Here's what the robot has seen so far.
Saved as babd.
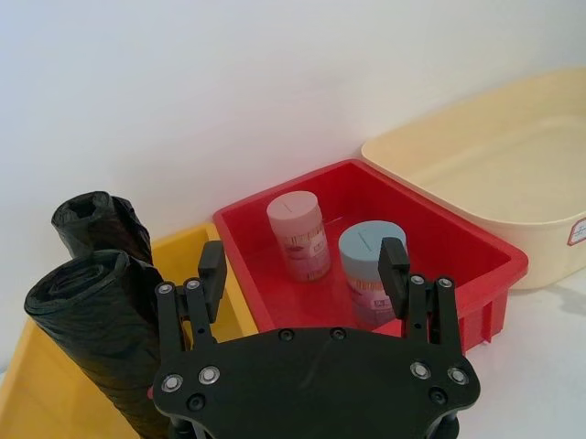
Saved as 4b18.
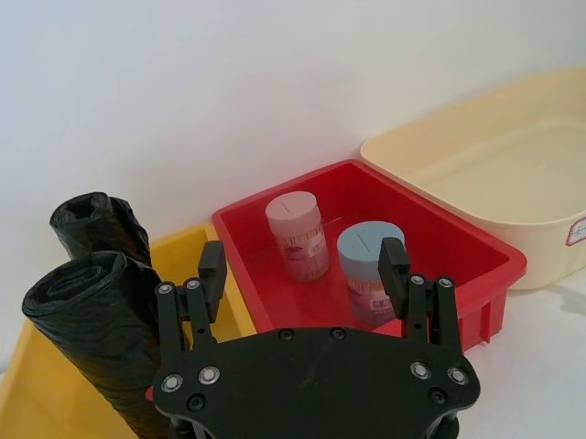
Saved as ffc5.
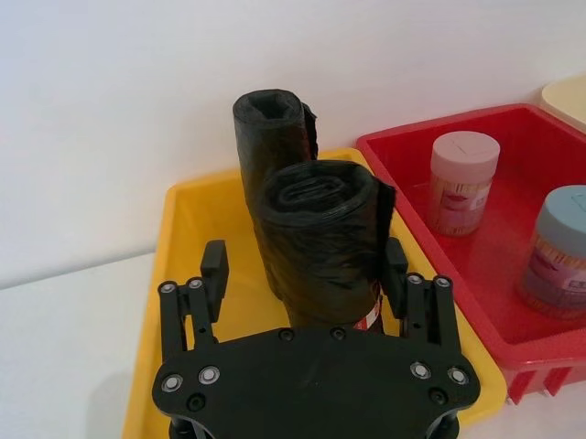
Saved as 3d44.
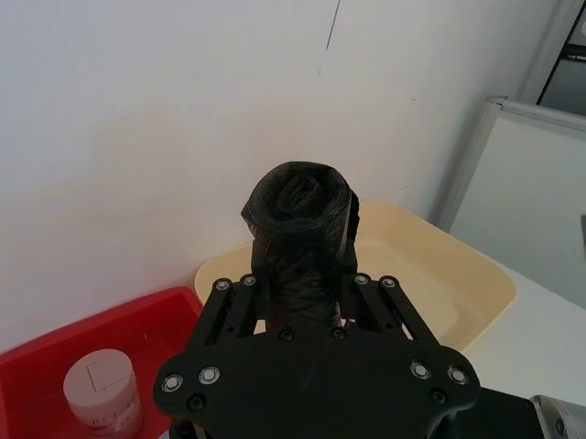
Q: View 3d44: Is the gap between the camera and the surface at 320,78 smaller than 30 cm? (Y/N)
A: N
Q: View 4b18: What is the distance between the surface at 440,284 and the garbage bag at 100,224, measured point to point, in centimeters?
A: The distance separating the surface at 440,284 and the garbage bag at 100,224 is roughly 21.3 cm.
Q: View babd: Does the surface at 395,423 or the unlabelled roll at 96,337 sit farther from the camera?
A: Between the surface at 395,423 and the unlabelled roll at 96,337, the object deeper in the scene is the unlabelled roll at 96,337.
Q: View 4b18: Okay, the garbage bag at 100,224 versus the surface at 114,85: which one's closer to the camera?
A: The garbage bag at 100,224 and the surface at 114,85 differ in depth, and the closer of them is the garbage bag at 100,224.
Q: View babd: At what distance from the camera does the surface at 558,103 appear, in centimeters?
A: From the lens, the surface at 558,103 is about 54.0 cm away.
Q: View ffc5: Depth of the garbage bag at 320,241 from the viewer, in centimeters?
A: The camera is separated from the garbage bag at 320,241 by 13.5 cm.
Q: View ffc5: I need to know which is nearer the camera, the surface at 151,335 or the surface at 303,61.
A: In the depth comparison of the surface at 151,335 and the surface at 303,61, the closer one is the surface at 151,335.
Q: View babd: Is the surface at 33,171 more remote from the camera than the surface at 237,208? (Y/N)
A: N
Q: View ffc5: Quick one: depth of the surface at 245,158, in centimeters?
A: From the lens, the surface at 245,158 is about 22.0 cm away.
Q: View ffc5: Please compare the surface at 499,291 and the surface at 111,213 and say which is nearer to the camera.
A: Depth-wise, of the surface at 499,291 and the surface at 111,213, the nearer is the surface at 499,291.
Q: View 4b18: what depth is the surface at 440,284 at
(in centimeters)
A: From the lens, the surface at 440,284 is about 15.0 cm away.
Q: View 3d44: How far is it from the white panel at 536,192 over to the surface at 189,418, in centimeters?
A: As the crow flies, the white panel at 536,192 to the surface at 189,418 is 78.7 cm.
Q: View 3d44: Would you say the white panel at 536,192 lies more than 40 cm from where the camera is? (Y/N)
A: Y
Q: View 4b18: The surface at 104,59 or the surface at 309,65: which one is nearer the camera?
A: Checking the surface at 104,59 against the surface at 309,65, the one with less depth is the surface at 104,59.
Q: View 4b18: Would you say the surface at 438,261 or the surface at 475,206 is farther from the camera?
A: Between the surface at 438,261 and the surface at 475,206, the one lying at greater depth is the surface at 475,206.
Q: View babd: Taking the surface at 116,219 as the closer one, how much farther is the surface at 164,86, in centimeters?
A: The surface at 164,86 is more remote from the camera than the surface at 116,219 by 8.6 cm.
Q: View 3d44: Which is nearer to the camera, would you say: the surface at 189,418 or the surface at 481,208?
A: Of the surface at 189,418 and the surface at 481,208, the one in front from the camera's view is the surface at 189,418.
